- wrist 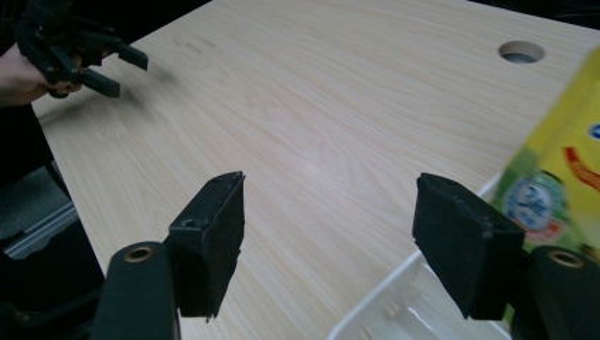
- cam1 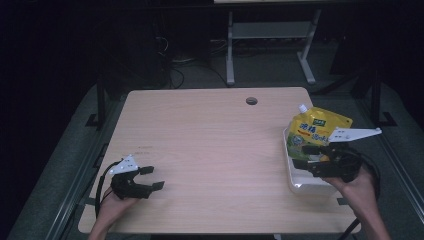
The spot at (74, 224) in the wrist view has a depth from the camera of 45.0 cm.
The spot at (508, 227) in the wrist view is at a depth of 6.6 cm.
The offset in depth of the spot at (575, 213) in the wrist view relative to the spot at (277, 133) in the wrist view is -22.0 cm.
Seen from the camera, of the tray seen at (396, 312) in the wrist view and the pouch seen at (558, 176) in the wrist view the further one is the tray.
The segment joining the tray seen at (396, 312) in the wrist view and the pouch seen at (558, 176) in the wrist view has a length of 13.9 cm.
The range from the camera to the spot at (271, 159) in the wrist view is 34.3 cm.
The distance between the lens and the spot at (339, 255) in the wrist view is 26.3 cm.
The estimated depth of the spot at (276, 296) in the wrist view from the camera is 25.1 cm.
